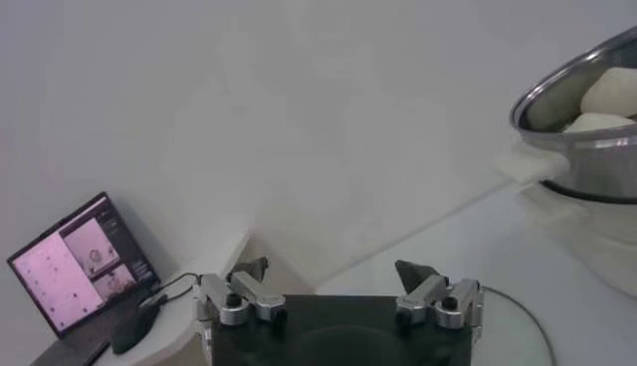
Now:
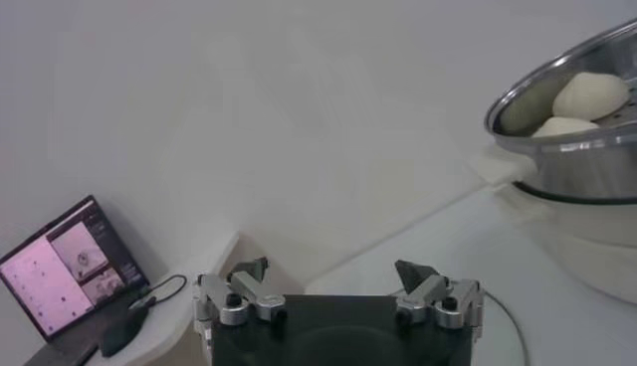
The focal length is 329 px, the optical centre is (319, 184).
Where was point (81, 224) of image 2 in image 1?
[93, 220]
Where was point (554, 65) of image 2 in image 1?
[585, 59]
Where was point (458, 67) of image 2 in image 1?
[477, 64]
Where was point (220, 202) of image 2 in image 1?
[232, 200]
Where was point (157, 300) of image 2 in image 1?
[168, 298]
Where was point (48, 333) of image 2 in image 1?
[59, 329]
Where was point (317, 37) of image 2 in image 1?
[332, 33]
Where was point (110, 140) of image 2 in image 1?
[124, 137]
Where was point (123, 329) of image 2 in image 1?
[135, 327]
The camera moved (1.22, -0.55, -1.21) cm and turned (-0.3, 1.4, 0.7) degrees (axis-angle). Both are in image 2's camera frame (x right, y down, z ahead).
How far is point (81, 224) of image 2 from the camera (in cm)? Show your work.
Match in image 1: (93, 220)
Lens distortion: small
Corrected for the turn = (93, 220) rotated by (0.3, -1.4, -0.7) degrees = (82, 222)
Shift in y = 222 - 224 = -2 px, too small to triangulate
Depth by eye ≈ 75.3 cm
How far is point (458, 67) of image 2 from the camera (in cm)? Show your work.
Match in image 1: (477, 64)
Lens distortion: small
Corrected for the turn = (477, 64) rotated by (0.3, -1.4, -0.7) degrees = (466, 62)
Shift in x = 466 - 458 = 8 px, too small to triangulate
Depth by eye ≈ 63.7 cm
